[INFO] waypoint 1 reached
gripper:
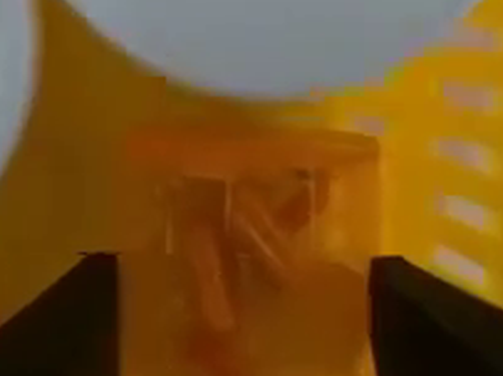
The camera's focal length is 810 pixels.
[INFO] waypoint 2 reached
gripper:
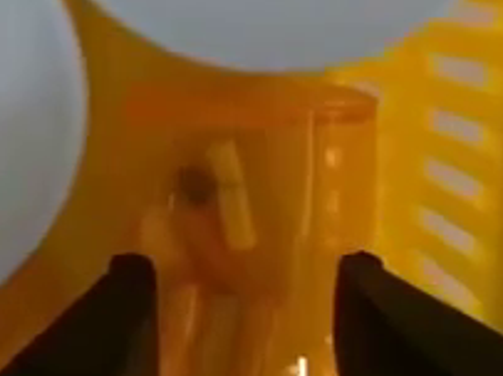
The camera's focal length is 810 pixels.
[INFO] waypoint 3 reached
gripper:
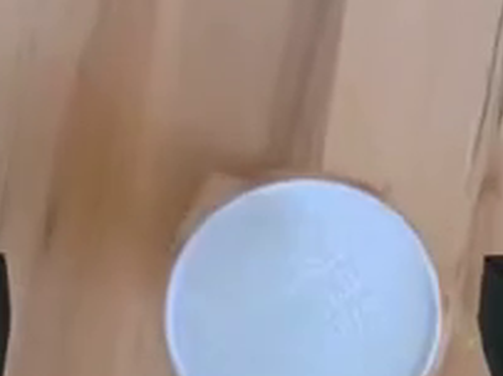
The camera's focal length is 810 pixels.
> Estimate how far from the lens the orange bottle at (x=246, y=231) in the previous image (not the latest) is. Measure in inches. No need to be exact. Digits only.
4
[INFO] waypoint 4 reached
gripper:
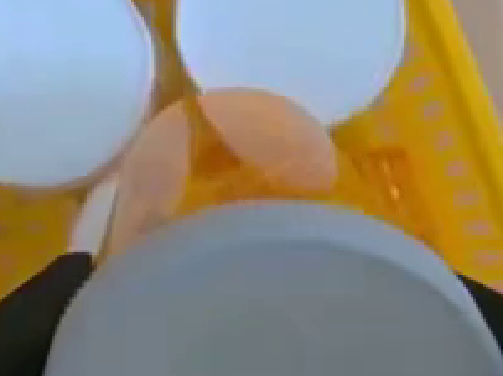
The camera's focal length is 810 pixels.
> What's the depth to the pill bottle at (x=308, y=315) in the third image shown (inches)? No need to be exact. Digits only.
5
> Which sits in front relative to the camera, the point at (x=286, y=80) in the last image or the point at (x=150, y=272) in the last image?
point at (x=150, y=272) in the last image
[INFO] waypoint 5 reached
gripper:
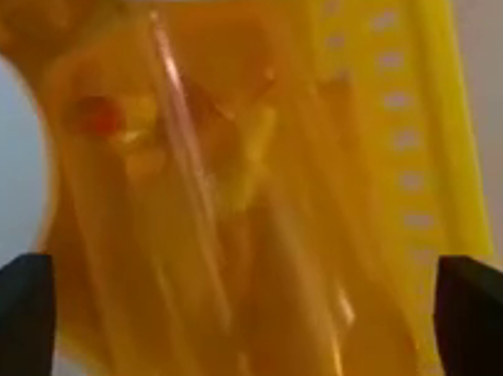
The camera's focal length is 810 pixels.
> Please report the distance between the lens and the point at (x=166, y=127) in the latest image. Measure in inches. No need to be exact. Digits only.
4
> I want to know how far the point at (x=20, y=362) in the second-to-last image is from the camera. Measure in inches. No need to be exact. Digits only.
3
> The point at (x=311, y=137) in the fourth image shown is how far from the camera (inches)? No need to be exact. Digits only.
5
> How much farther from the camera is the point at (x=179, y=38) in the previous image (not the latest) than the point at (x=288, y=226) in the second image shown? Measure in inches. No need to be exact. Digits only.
2
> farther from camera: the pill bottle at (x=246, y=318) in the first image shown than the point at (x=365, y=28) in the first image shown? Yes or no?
Yes
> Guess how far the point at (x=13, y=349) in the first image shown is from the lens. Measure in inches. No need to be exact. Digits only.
3
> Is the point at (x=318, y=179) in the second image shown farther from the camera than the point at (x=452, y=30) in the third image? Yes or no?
No
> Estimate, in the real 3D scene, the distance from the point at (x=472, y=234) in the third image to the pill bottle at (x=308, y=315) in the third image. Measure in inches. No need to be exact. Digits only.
3
